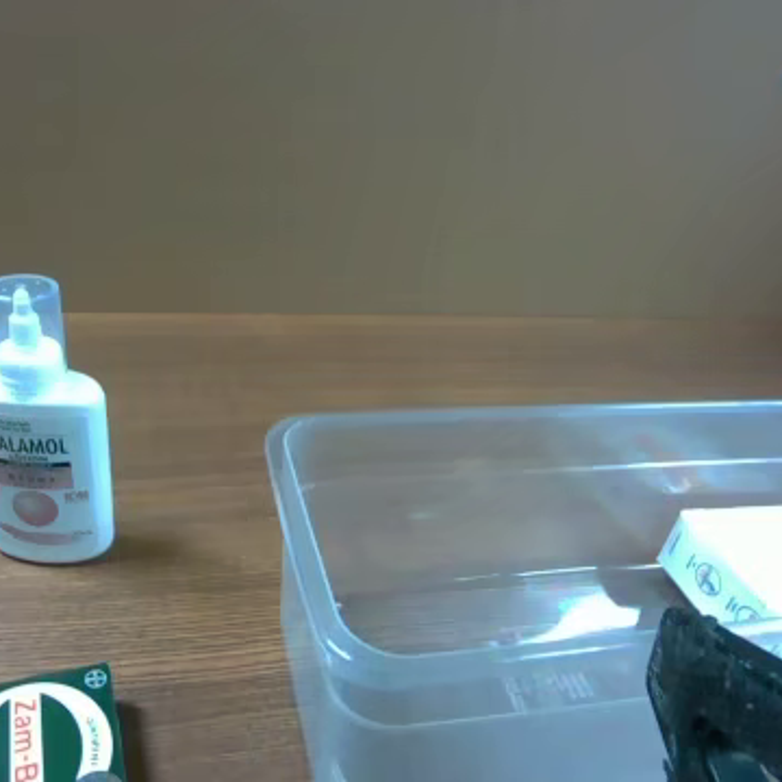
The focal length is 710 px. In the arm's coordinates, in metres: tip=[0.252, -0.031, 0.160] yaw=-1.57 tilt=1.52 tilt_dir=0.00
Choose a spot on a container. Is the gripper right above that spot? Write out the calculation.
Container: pixel (476, 520)
Going straight down, the gripper lands: below the image
Offset right in the image ≈ 0.089 m
Offset up in the image ≈ 0.201 m
Image right, in the arm's axes = (cos(yaw), sin(yaw)) = (cos(-1.57), sin(-1.57)) = (0.001, -1.000)
Image up, in the arm's axes = (-sin(yaw), cos(yaw)) = (1.000, 0.001)
Move = offset right × image right + offset up × image up = 0.089 × (0.001, -1.000) + 0.201 × (1.000, 0.001) = (0.201, -0.089) m
Target = tip + move = (0.252, -0.031) + (0.201, -0.089) = (0.453, -0.120) m
Length of the move = √(0.201² + (-0.089)²) = 0.220 m
Lined up (within 0.02 m)? 0.220 ≥ 0.02, so no
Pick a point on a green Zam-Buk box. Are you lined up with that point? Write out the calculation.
Green Zam-Buk box: pixel (42, 735)
Going straight down, the gripper lands: below the image
Offset right in the image ≈ -0.079 m
Offset up in the image ≈ 0.083 m
Image right, in the arm's axes = (cos(yaw), sin(yaw)) = (cos(-1.57), sin(-1.57)) = (0.001, -1.000)
Image up, in the arm's axes = (-sin(yaw), cos(yaw)) = (1.000, 0.001)
Move = offset right × image right + offset up × image up = -0.079 × (0.001, -1.000) + 0.083 × (1.000, 0.001) = (0.083, 0.079) m
Target = tip + move = (0.252, -0.031) + (0.083, 0.079) = (0.335, 0.048) m
Length of the move = √(0.083² + 0.079²) = 0.115 m
Lined up (within 0.02 m)? 0.115 ≥ 0.02, so no
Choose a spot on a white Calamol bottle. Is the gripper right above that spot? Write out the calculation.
White Calamol bottle: pixel (33, 402)
Going straight down, the gripper lands: below the image
Offset right in the image ≈ -0.112 m
Offset up in the image ≈ 0.187 m
Image right, in the arm's axes = (cos(yaw), sin(yaw)) = (cos(-1.57), sin(-1.57)) = (0.001, -1.000)
Image up, in the arm's axes = (-sin(yaw), cos(yaw)) = (1.000, 0.001)
Move = offset right × image right + offset up × image up = -0.112 × (0.001, -1.000) + 0.187 × (1.000, 0.001) = (0.187, 0.112) m
Target = tip + move = (0.252, -0.031) + (0.187, 0.112) = (0.439, 0.081) m
Length of the move = √(0.187² + 0.112²) = 0.218 m
Lined up (within 0.02 m)? 0.218 ≥ 0.02, so no
